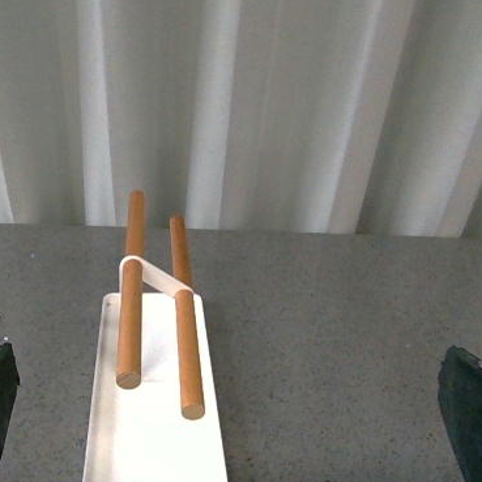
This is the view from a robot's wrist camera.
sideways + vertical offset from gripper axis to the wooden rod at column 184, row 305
Left: 1 millimetre, down: 164 millimetres.
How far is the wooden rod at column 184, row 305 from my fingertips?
302 millimetres.
